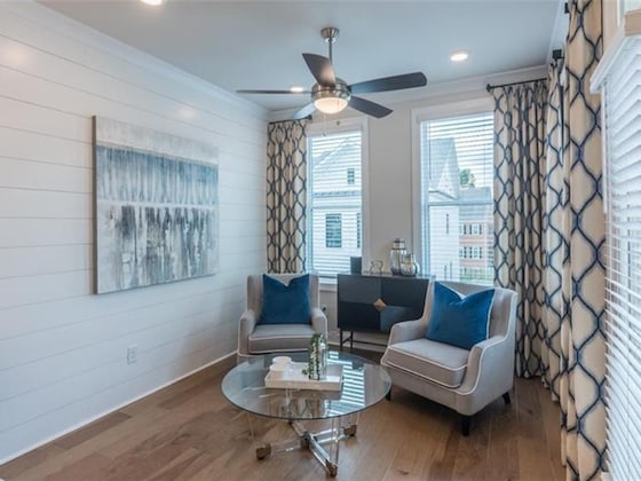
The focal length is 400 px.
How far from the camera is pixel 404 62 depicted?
11.2 feet

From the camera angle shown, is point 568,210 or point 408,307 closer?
point 568,210

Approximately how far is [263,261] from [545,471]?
334cm

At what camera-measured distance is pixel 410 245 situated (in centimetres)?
417

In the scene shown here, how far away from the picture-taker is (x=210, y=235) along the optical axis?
3829 millimetres

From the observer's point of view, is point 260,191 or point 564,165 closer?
point 564,165

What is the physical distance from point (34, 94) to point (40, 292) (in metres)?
1.23

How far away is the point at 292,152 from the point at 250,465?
3.30m

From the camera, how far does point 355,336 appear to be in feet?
14.8

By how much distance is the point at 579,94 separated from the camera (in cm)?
185

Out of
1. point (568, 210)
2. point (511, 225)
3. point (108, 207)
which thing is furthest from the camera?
point (511, 225)

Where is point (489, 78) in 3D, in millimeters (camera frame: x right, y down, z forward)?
(1567, -1507, 3770)

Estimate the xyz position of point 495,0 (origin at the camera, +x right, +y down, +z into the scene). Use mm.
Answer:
(1078, -1484, 2509)

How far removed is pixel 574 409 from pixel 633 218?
1.06m

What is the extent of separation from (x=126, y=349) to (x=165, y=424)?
0.67m

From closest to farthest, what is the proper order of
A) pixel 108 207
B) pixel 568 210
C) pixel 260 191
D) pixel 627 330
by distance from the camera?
1. pixel 627 330
2. pixel 568 210
3. pixel 108 207
4. pixel 260 191

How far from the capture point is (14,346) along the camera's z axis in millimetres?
2339

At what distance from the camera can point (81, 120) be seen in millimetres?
2724

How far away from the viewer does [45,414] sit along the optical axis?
8.24ft

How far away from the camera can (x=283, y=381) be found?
7.56ft

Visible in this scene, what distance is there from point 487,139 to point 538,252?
3.85 ft

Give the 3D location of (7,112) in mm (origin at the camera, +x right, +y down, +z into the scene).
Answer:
(-1832, -746, 2303)

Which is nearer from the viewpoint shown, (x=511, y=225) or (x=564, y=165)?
(x=564, y=165)
